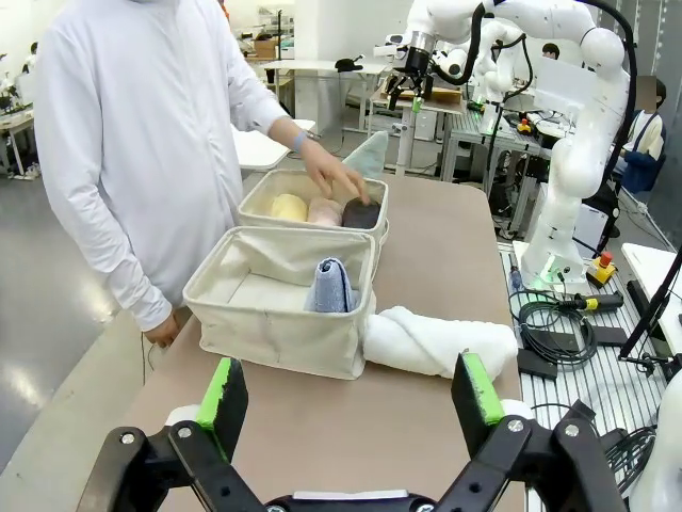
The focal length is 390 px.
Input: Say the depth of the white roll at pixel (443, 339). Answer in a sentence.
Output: The white roll at pixel (443, 339) appears at a camera distance of 56.3 centimetres.
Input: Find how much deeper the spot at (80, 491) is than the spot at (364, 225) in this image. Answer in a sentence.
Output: The spot at (80, 491) sits deeper in the scene than the spot at (364, 225), by 26.5 centimetres.
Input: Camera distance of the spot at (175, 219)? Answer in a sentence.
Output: Judging by eye, the spot at (175, 219) is 72.5 centimetres from the camera.
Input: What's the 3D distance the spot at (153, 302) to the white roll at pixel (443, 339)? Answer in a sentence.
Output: The white roll at pixel (443, 339) lies at a distance from the spot at (153, 302) of about 54.7 centimetres.
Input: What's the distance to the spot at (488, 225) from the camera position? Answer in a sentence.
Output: The picture puts the spot at (488, 225) at a depth of 98.1 centimetres.
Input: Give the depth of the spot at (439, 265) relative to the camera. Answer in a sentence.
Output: From where the picture was taken, the spot at (439, 265) is about 83.5 centimetres away.
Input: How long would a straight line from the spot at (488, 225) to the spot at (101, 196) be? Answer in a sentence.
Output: A string stretched from the spot at (488, 225) to the spot at (101, 196) would measure 91.7 centimetres.
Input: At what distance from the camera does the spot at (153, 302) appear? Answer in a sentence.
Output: The distance from the camera to the spot at (153, 302) is 70.6 centimetres.
